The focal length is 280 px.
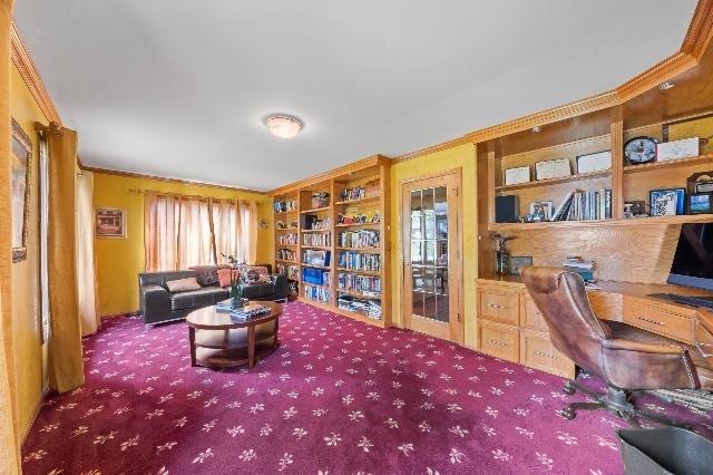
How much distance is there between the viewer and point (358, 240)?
4238 millimetres

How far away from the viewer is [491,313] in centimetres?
276

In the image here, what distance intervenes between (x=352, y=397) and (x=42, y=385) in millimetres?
2291

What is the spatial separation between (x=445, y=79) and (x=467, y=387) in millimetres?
2276

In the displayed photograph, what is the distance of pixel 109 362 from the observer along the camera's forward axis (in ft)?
8.66

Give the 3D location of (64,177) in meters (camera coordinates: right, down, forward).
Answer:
(-2.25, -0.46, 2.14)

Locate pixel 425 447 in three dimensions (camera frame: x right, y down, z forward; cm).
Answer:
(39, 119, 157)

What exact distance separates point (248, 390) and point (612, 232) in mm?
3385

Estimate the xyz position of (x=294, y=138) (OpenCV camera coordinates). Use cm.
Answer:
(-65, -104, 294)

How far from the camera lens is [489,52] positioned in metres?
1.59

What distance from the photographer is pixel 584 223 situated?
7.73 feet

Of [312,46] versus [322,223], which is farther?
[322,223]

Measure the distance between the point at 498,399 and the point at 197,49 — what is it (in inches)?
118

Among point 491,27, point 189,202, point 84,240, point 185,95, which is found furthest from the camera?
point 189,202

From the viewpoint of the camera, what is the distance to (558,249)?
2.78 metres

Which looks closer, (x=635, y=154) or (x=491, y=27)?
(x=491, y=27)

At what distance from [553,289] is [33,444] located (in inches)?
126

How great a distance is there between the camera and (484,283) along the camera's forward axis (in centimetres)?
280

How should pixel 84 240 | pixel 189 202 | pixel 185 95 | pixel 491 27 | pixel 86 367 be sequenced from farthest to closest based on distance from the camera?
pixel 189 202 → pixel 84 240 → pixel 86 367 → pixel 185 95 → pixel 491 27

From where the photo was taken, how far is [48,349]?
2.12 meters

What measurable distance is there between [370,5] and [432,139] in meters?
1.87

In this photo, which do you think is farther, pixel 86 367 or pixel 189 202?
pixel 189 202

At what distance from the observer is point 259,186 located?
5.46 m
